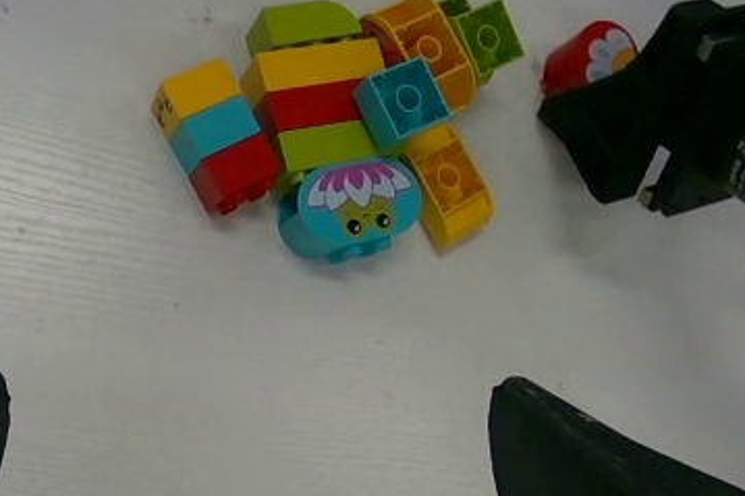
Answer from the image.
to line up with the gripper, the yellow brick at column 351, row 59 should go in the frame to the left.
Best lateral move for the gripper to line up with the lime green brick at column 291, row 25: right.
